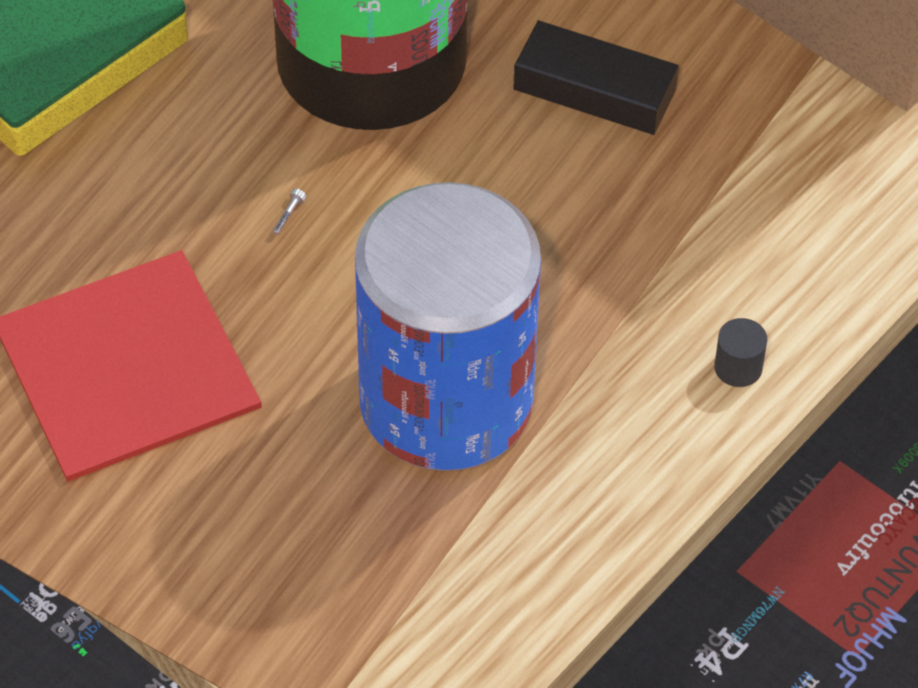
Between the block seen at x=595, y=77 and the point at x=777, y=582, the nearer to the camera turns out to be the block seen at x=595, y=77.
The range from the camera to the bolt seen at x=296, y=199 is 1.36 m.
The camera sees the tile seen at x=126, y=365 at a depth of 1.31 m.
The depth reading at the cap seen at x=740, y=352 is 1.30 m.
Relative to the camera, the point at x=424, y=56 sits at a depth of 1.36 m.
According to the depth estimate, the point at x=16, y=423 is 1.30 m from the camera.
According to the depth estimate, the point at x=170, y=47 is 1.41 m from the camera.
